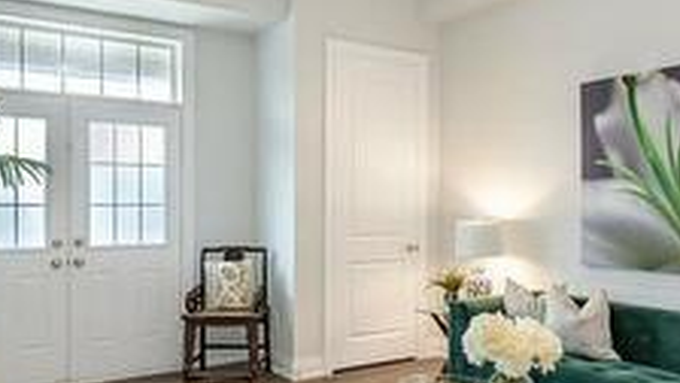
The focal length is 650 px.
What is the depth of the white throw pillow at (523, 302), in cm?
401.6
